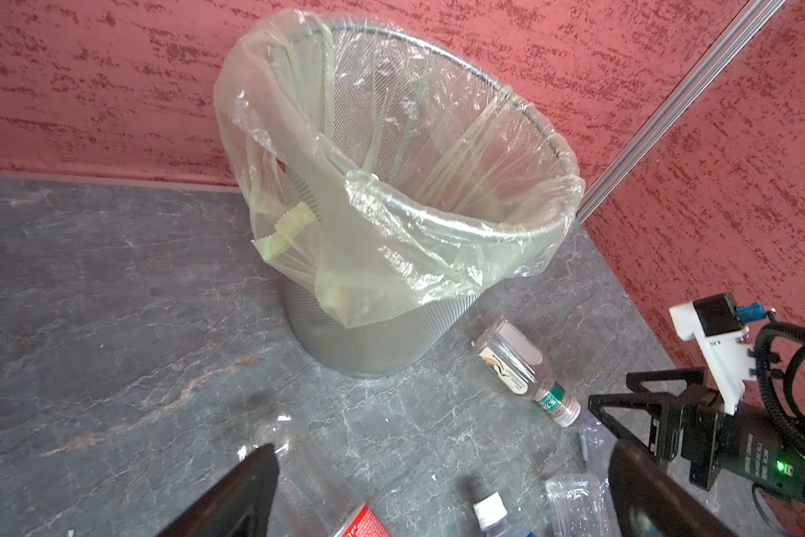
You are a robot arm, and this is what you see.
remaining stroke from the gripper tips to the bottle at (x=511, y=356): 30.4 cm
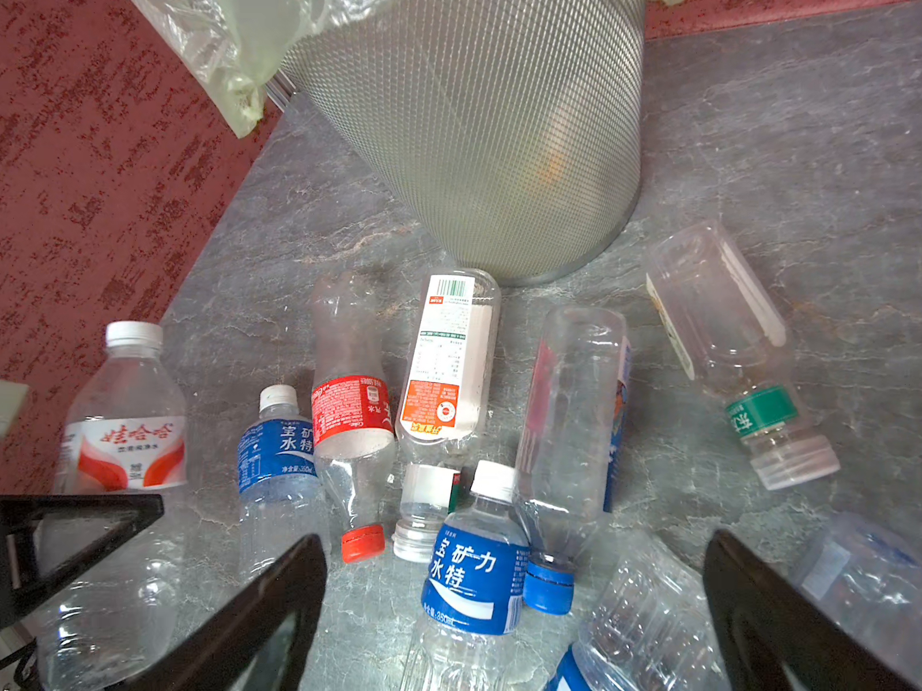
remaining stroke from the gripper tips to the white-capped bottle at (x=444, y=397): 17.3 cm
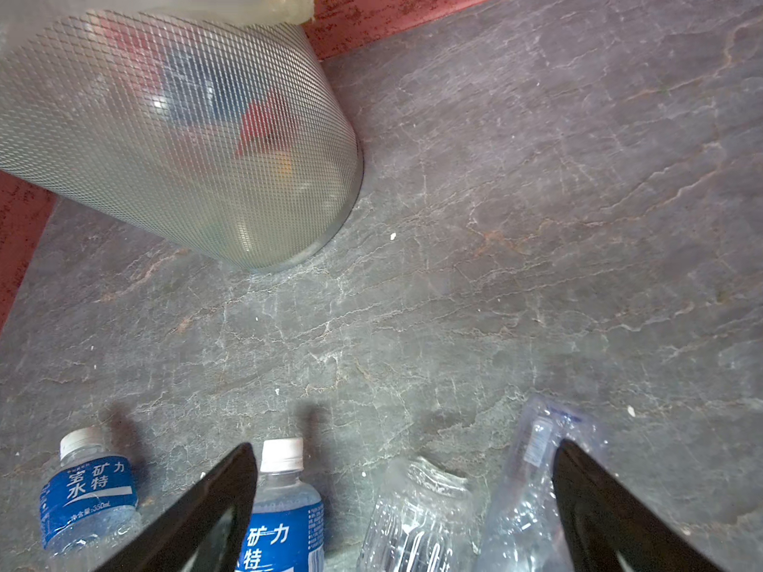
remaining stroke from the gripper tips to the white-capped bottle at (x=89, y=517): 10.1 cm
